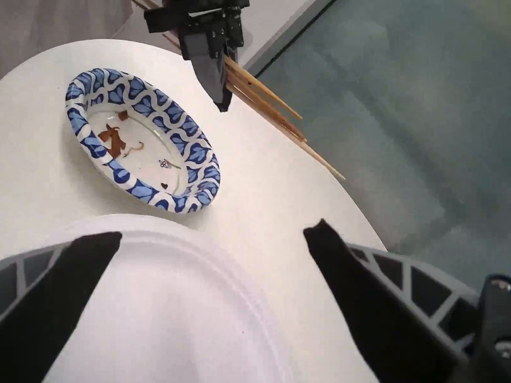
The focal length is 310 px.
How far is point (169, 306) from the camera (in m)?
0.228
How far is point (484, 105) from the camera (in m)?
0.736
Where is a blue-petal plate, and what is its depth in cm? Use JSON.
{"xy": [144, 107], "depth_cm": 37.9}
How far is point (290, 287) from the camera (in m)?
0.376
